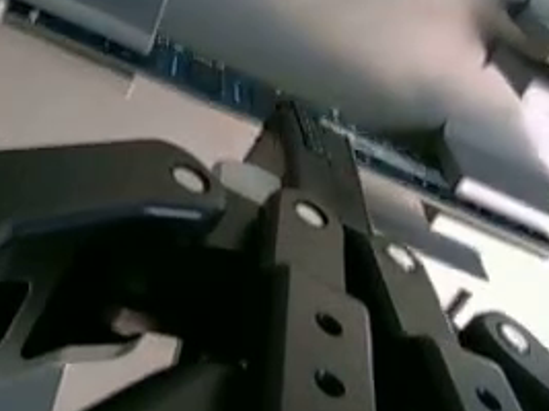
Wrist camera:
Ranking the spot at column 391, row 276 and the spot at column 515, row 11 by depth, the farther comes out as the spot at column 515, row 11.
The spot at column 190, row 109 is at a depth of 20.0 cm.
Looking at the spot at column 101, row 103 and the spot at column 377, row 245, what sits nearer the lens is the spot at column 377, row 245.
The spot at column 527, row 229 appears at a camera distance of 19.5 cm.
